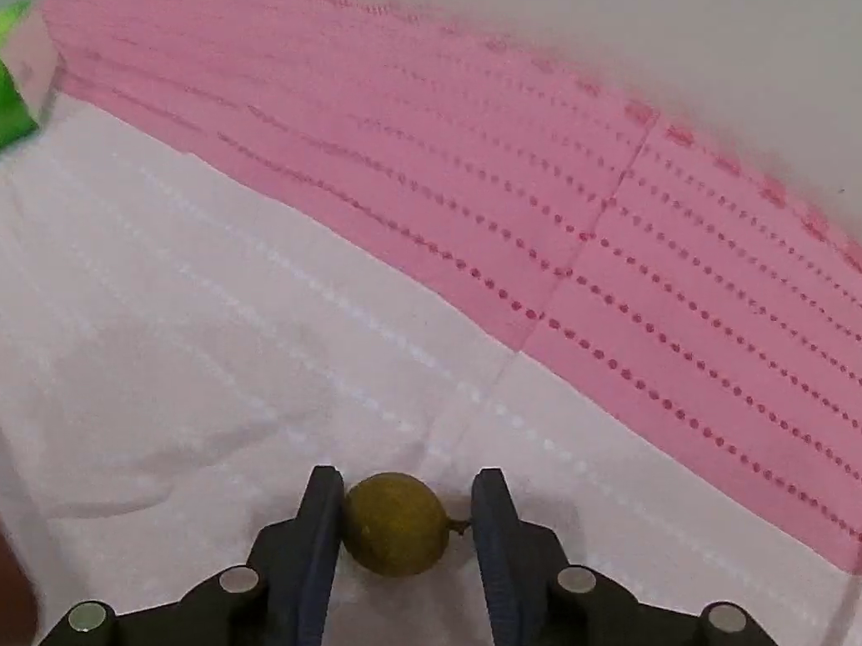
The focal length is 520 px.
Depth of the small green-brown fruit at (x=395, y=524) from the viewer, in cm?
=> About 10.7cm
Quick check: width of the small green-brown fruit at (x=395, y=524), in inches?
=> About 1.0in
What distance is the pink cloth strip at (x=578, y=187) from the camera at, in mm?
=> About 177mm
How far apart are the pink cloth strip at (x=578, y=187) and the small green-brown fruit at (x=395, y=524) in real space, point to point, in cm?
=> About 13.8cm
